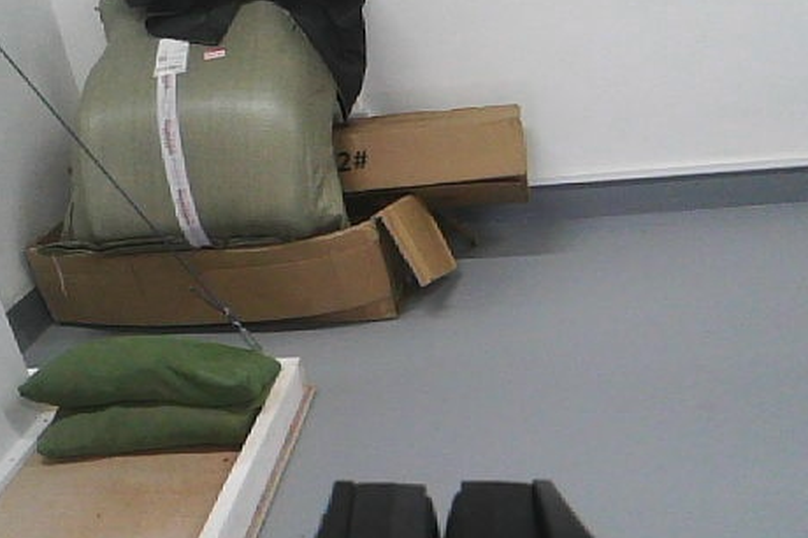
Q: How long is the green sack at pixel [113, 370], measured along its longest visible side? A rough figure will do.
A: 0.5 m
Q: Is the green sack at pixel [113, 370] more than 0.05 m in width?
A: yes
